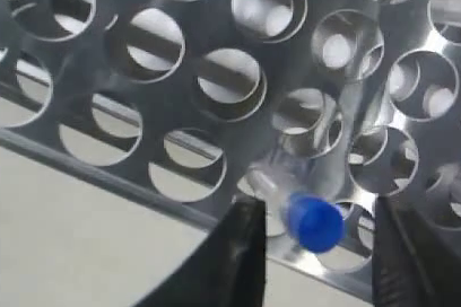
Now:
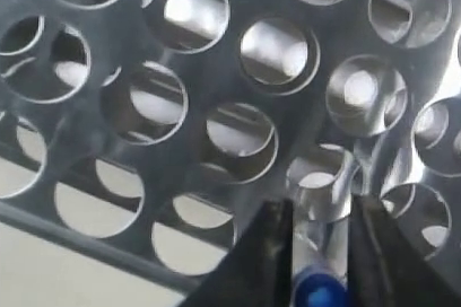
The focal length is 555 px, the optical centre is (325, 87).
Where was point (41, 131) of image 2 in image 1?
[47, 67]
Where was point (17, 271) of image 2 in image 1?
[7, 214]
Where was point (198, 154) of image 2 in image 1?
[193, 93]
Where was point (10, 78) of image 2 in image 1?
[18, 18]
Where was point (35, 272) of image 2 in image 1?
[24, 215]
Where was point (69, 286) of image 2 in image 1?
[57, 229]
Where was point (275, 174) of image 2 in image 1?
[263, 115]
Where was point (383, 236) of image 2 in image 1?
on the gripper
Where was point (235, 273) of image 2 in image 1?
on the gripper
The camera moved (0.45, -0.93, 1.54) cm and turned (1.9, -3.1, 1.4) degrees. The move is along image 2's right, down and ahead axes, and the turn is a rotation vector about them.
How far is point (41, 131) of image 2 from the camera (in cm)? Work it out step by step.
Same point in image 1: (47, 67)
Lens distortion: small
Without the rotation = (47, 67) rotated by (-1.9, 3.1, -1.4) degrees = (84, 92)
Disparity in x = 84 - 41 = 43 px
Pixels from centre = 84 - 325 = -241 px
Depth = (focal length · move right - pixels from centre · move ahead) / disparity = (555 · 0.45 - (-241) · 1.54) / 43 = (249.75 - (-371.14)) / 43 = 620.89 / 43 = 14.4 cm
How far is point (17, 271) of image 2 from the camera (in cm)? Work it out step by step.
Same point in image 1: (7, 214)
Lens distortion: small
Without the rotation = (7, 214) rotated by (-1.9, 3.1, -1.4) degrees = (47, 237)
Disparity in y = 237 - 271 = -34 px
Pixels from centre = 237 - 87 = 150 px
Depth = (focal length · move down - pixels from centre · move ahead) / disparity = (555 · (-0.93) - 150 · 1.54) / (-34) = (-516.15 - 231) / (-34) = -747.15 / (-34) = 22.0 cm
